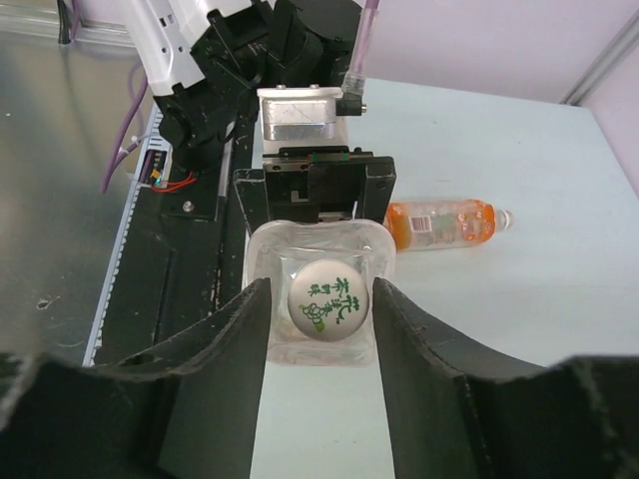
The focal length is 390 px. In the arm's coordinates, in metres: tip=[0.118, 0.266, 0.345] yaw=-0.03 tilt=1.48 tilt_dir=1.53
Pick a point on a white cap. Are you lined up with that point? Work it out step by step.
White cap: pixel (329, 291)
Where the gripper would land if lowered vertically: (320, 286)
Error right in the picture ≈ 0.002 m
Error up in the picture ≈ -0.005 m
Picture right, in the arm's axes = (cos(yaw), sin(yaw)) = (cos(-0.03), sin(-0.03)) = (1.000, -0.030)
Picture up, in the arm's axes = (-sin(yaw), cos(yaw)) = (0.030, 1.000)
Move = error right × picture right + error up × picture up = 0.002 × (1.000, -0.030) + (-0.005) × (0.030, 1.000) = (0.002, -0.005) m
New position = tip + move = (0.118, 0.266) + (0.002, -0.005) = (0.120, 0.261) m
Distance to move = √(0.002² + (-0.005)²) = 0.005 m
Lined up (within 0.02 m)? 0.005 < 0.02, so yes
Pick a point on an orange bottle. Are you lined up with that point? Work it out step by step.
Orange bottle: pixel (437, 224)
Where the gripper would land if lowered vertically: (320, 286)
Error right in the picture ≈ 0.211 m
Error up in the picture ≈ 0.249 m
Picture right, in the arm's axes = (cos(yaw), sin(yaw)) = (cos(-0.03), sin(-0.03)) = (1.000, -0.030)
Picture up, in the arm's axes = (-sin(yaw), cos(yaw)) = (0.030, 1.000)
Move = error right × picture right + error up × picture up = 0.211 × (1.000, -0.030) + 0.249 × (0.030, 1.000) = (0.218, 0.243) m
New position = tip + move = (0.118, 0.266) + (0.218, 0.243) = (0.336, 0.509) m
Distance to move = √(0.218² + 0.243²) = 0.326 m
Lined up (within 0.02 m)? 0.326 ≥ 0.02, so no
